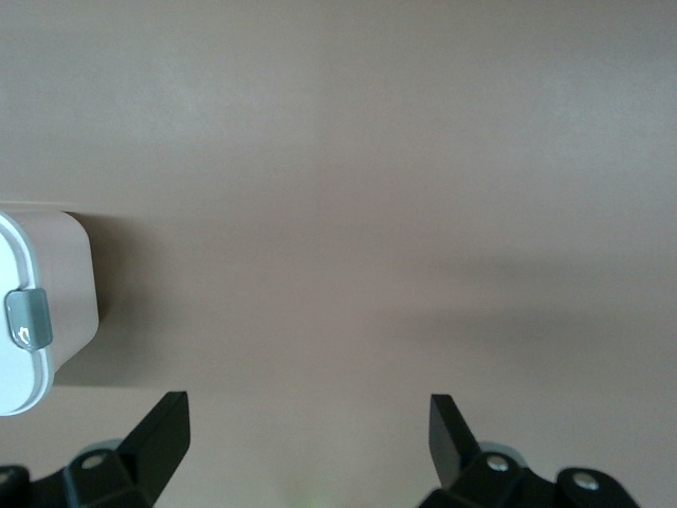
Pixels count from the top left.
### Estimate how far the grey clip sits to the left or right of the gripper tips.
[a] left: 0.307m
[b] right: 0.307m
[a]

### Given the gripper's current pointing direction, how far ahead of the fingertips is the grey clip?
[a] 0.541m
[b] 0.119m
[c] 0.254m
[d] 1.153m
[c]

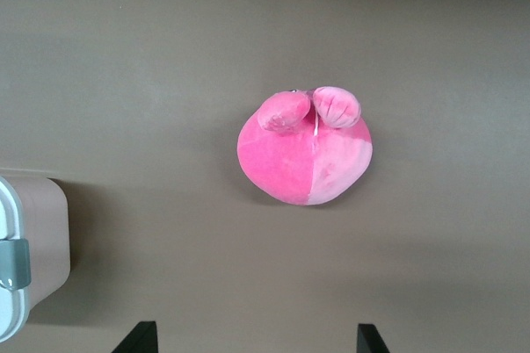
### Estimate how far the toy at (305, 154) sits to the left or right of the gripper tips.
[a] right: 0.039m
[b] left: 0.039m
[a]

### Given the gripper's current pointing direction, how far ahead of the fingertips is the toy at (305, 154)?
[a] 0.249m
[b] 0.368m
[a]

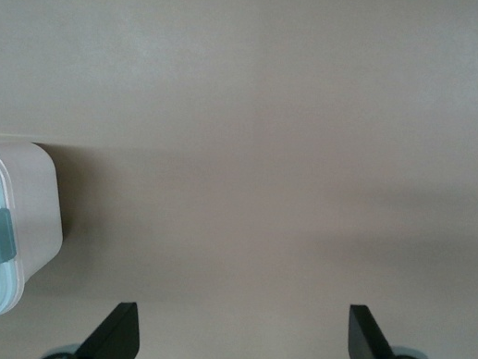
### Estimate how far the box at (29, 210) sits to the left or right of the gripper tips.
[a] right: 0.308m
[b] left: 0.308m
[b]

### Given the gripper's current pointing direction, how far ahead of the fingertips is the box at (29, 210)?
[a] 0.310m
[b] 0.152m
[a]

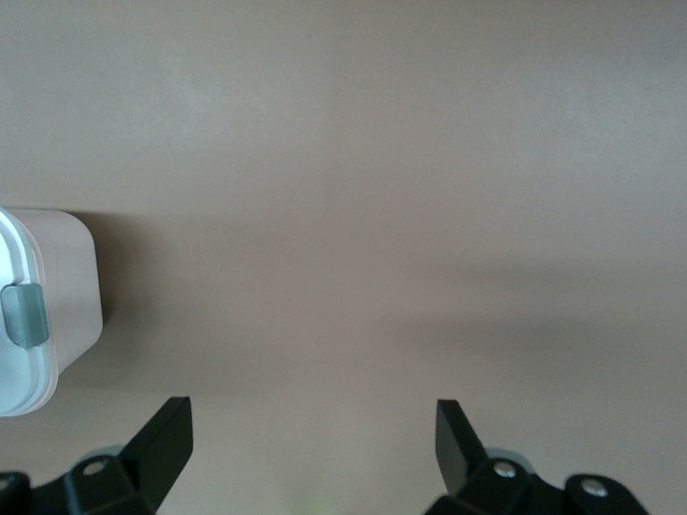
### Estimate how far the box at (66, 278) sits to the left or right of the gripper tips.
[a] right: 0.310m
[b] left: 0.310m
[b]

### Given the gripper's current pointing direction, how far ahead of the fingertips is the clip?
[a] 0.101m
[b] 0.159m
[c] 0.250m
[c]

